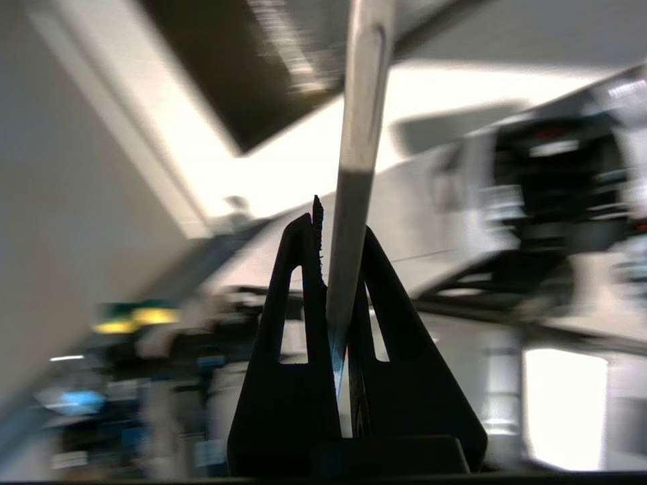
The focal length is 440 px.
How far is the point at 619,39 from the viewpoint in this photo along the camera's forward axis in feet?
1.096

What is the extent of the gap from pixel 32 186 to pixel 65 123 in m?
0.118

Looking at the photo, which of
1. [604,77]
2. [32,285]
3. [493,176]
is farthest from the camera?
[32,285]

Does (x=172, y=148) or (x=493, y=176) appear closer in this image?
(x=493, y=176)

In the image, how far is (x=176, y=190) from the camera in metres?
0.769

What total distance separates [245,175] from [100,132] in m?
0.263

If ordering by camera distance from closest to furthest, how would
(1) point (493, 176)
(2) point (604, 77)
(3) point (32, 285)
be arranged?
(2) point (604, 77) < (1) point (493, 176) < (3) point (32, 285)

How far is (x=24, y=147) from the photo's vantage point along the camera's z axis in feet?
2.045

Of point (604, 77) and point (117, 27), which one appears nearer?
point (604, 77)

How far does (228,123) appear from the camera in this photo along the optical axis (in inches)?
26.23

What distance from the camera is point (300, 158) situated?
23.40 inches

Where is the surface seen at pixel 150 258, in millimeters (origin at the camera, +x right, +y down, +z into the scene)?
(-301, 27, 727)

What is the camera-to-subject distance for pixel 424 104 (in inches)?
17.48

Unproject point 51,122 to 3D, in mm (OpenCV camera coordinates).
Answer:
(-434, -191, 651)

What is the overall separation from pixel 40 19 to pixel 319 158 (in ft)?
1.710

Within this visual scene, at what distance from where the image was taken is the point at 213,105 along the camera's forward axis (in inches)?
25.78

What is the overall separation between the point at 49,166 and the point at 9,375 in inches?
12.52

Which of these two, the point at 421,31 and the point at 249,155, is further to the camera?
the point at 249,155

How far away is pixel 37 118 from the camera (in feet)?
2.095

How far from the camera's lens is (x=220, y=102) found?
26.05 inches

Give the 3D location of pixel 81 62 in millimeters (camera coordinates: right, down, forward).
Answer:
(-406, -303, 688)

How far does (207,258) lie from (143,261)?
0.119 m

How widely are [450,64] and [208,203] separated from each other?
0.518m
